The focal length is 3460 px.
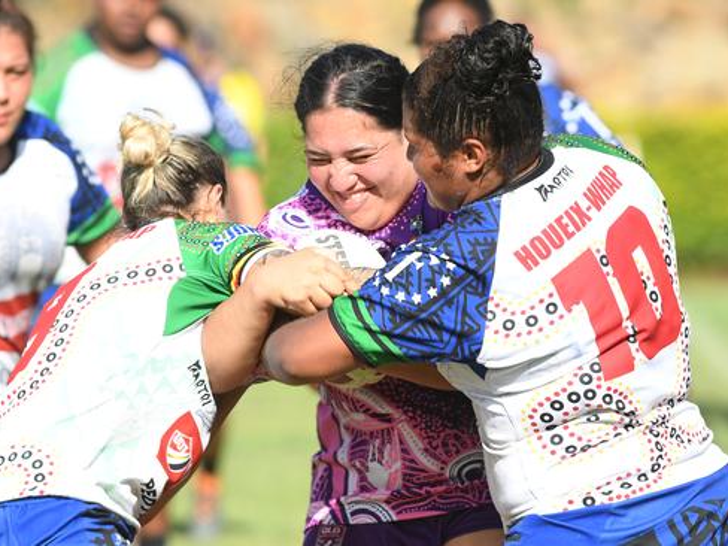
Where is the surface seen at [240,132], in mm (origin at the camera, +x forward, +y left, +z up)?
(15926, 566, 649)

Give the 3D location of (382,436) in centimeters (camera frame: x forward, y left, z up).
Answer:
(844, -5, -40)

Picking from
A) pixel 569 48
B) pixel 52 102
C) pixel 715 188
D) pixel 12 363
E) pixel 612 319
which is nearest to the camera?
pixel 612 319

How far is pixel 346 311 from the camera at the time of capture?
6.90 meters

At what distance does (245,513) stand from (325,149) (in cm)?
951

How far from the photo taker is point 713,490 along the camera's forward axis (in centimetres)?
720

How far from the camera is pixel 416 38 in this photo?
463 inches

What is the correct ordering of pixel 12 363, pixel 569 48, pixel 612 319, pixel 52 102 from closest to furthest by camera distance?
pixel 612 319 < pixel 12 363 < pixel 52 102 < pixel 569 48

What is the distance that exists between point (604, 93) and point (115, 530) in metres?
42.9

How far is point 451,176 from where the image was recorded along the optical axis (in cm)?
709

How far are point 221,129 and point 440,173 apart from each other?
842 centimetres

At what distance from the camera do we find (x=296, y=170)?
41.0 m

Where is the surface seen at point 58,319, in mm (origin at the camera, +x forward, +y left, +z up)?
(7491, 661, -102)

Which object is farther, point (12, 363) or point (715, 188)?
point (715, 188)

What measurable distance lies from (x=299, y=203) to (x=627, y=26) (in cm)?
4267

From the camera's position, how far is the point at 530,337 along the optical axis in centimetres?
680

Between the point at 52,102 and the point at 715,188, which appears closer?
the point at 52,102

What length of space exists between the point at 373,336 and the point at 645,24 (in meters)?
44.0

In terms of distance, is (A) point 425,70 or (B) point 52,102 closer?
(A) point 425,70

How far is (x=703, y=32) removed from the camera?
165 feet

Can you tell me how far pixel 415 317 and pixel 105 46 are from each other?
7.94m

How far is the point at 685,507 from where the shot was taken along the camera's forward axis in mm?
7095

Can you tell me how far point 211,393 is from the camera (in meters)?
7.44
